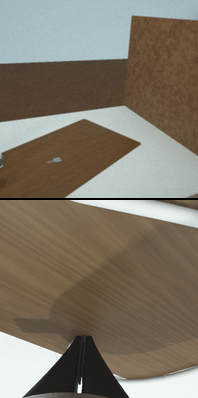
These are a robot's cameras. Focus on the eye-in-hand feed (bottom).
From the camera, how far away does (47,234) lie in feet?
0.22

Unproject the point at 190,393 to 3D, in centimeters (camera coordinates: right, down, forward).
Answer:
(10.0, 10.3, 20.4)

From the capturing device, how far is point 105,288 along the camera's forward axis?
0.283 ft

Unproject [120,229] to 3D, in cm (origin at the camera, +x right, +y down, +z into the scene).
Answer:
(0.7, -2.4, 6.5)

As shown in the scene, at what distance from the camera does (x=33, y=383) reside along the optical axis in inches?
7.81

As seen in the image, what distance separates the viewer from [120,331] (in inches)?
4.45

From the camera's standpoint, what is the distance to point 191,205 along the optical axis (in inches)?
2.29

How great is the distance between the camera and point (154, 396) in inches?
8.65

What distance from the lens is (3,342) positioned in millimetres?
131

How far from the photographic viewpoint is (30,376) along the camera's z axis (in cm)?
18.3

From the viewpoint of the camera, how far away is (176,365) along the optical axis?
14.7cm

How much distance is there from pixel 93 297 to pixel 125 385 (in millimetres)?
137

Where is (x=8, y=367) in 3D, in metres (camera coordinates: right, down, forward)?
(-0.079, 0.060, 0.166)
